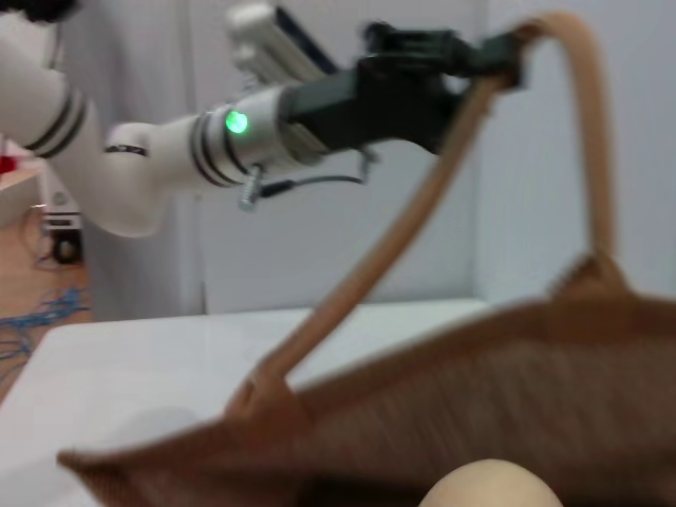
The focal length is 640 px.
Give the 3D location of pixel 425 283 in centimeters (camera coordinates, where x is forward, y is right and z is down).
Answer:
(99.1, 12.4, 4.4)

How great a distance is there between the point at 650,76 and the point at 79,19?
893 mm

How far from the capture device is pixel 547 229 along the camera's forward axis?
833 millimetres

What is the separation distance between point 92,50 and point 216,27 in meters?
0.364

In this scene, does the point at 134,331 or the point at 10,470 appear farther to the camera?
the point at 134,331

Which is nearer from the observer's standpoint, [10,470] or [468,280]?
[10,470]

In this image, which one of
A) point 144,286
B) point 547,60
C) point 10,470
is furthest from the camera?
point 144,286

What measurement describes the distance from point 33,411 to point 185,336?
0.741ft

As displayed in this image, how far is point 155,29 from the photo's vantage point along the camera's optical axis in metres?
0.856

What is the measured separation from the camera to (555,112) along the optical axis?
31.48 inches

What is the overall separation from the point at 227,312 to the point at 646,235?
0.568m

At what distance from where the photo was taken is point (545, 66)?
2.639 feet

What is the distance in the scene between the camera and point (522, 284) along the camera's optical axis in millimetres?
894

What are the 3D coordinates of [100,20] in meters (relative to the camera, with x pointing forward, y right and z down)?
(1.026, -0.388, -0.373)

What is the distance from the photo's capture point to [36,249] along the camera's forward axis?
315.5cm

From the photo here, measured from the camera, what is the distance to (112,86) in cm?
105.0

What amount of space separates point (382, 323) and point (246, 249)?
225mm

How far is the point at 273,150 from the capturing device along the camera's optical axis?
18.46 inches

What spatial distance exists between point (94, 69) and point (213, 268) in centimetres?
45.2

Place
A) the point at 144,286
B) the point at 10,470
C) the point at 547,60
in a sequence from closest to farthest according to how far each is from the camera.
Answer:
the point at 10,470 → the point at 547,60 → the point at 144,286

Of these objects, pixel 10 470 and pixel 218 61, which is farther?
pixel 218 61

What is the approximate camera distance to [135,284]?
110.0 centimetres

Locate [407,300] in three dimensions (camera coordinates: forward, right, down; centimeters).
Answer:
(99.1, 9.6, 7.1)
